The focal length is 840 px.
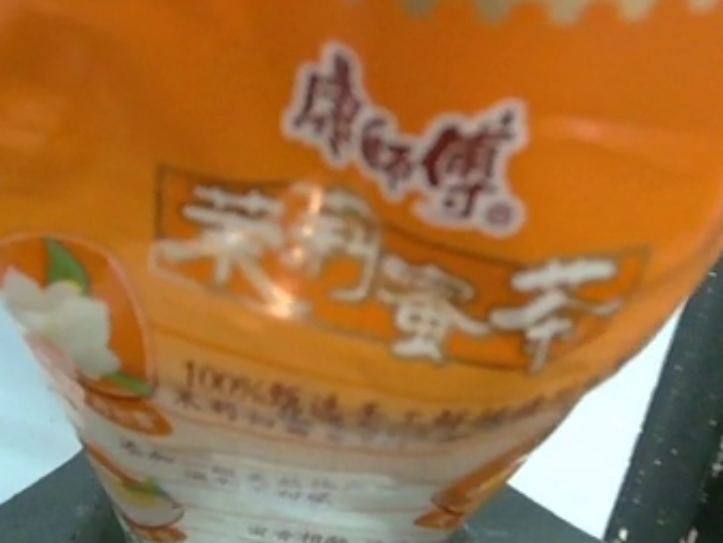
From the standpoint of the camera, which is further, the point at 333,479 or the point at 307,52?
the point at 333,479

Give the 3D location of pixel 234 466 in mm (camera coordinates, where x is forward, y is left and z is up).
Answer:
(65, 10, -15)

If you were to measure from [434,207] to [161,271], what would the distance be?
0.057 ft

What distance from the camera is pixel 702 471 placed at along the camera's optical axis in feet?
0.81

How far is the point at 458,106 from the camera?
4.7 cm

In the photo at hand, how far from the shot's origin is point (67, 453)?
0.836 feet

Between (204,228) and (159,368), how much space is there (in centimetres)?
1.2

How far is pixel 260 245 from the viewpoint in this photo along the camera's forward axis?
0.05m

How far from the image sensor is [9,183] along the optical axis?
52mm

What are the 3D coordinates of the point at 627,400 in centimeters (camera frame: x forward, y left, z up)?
(25.1, -7.7, -3.8)

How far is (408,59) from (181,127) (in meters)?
0.01

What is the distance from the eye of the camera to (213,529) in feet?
0.25

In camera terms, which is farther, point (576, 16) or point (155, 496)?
point (155, 496)

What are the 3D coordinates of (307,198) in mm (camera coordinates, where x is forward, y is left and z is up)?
(49, 3, 4)

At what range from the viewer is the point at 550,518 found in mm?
89

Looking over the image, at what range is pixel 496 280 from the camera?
53mm

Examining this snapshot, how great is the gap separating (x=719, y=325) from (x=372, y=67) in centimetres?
23.0

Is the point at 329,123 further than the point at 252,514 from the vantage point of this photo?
No

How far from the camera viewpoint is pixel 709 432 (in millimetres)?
249
